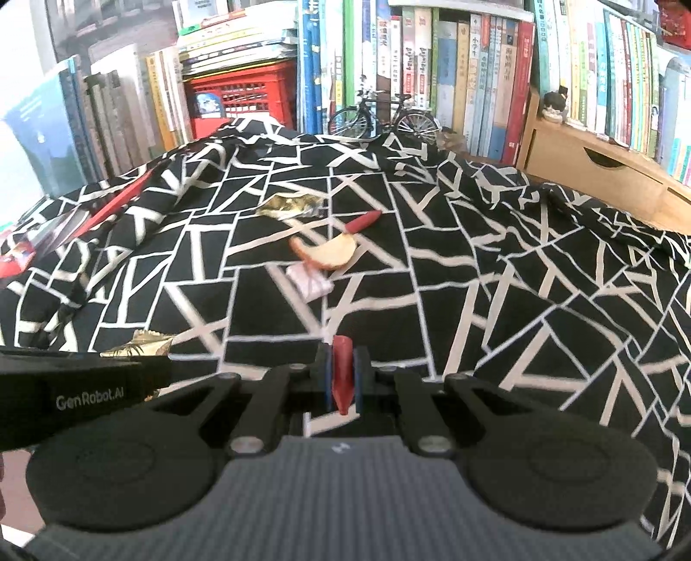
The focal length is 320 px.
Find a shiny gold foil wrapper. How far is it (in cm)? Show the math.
Pixel: (281, 207)
Opposite edges: (259, 206), (319, 207)
Size in the image = sqrt((319 - 259)^2 + (207 - 206)^2) = 60 px
Physical size: about 6.9 cm
Depth = focal length * physical size / size in the image = 320 * 6.9 / 60 = 36.8 cm
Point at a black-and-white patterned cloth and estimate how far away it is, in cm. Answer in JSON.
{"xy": [540, 291], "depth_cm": 26.6}
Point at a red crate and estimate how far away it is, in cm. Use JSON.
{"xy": [262, 88], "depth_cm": 46.2}
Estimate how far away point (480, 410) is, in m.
0.065
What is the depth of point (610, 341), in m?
0.213
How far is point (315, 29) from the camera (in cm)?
38.0
